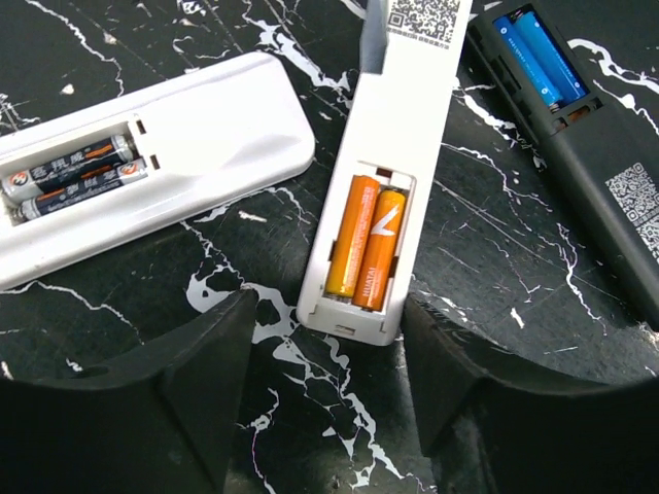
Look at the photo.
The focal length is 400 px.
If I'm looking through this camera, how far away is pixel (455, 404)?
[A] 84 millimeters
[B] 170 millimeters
A
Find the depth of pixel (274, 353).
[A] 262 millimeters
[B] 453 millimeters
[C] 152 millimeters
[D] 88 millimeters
C
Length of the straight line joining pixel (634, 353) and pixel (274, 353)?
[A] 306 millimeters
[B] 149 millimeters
B
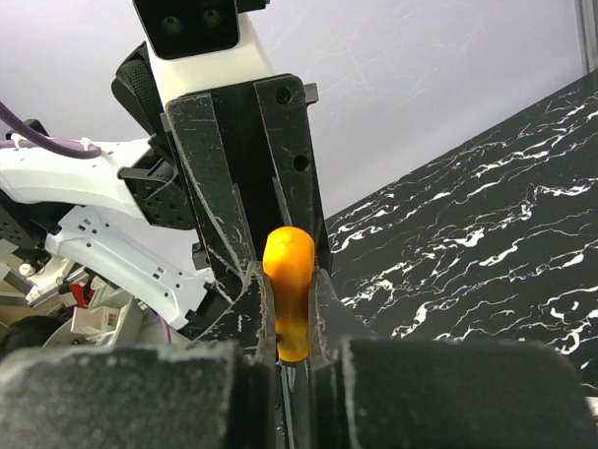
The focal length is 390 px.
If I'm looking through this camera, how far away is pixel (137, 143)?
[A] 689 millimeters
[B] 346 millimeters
B
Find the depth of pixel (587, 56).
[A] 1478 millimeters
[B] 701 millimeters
B
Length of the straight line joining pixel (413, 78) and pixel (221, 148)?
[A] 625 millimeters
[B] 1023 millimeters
A
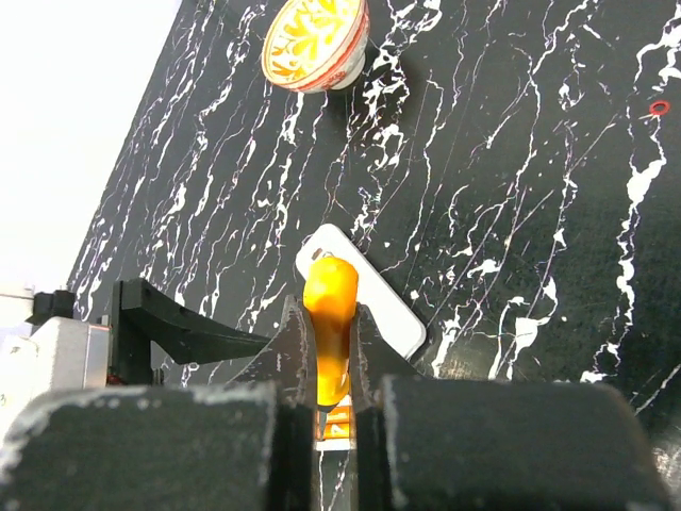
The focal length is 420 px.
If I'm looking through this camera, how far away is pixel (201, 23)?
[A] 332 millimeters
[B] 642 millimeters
B
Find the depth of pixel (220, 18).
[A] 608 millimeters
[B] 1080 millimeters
A
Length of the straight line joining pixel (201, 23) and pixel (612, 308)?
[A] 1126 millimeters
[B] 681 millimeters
B
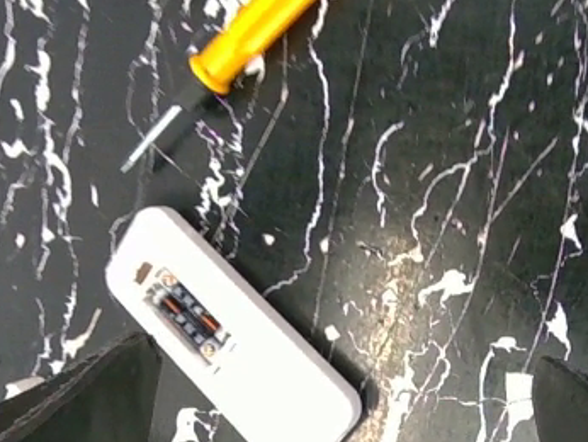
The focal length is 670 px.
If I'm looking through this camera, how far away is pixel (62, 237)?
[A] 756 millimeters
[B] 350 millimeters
B
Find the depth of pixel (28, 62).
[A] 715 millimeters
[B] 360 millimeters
B
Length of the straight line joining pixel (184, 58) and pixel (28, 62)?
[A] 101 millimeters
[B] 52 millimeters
A
